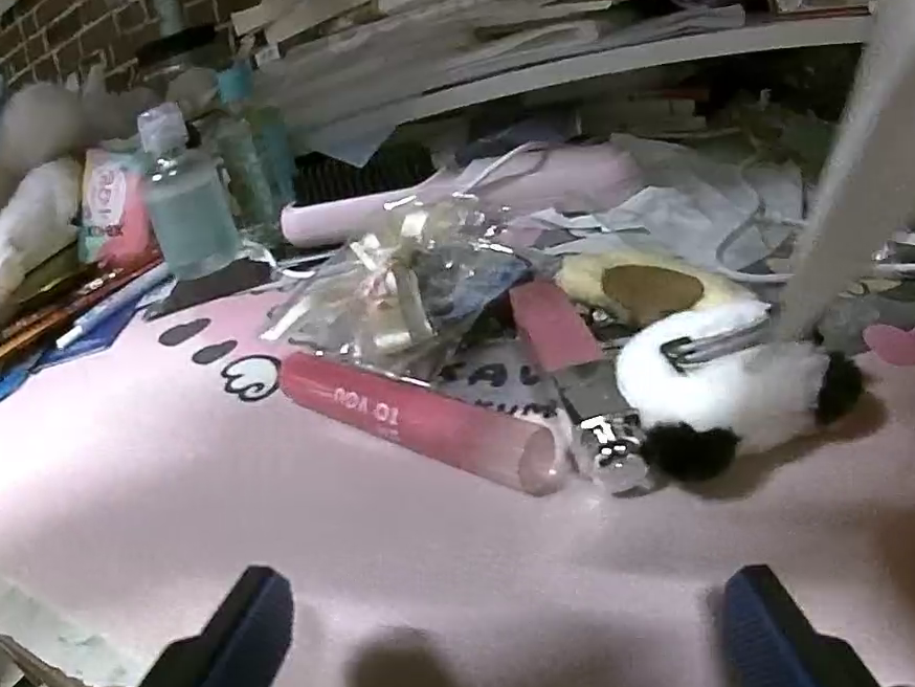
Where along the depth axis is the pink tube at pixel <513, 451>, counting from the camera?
16.1 cm

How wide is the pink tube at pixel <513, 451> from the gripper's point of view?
1.7 cm

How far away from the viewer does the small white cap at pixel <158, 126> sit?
29.9 cm

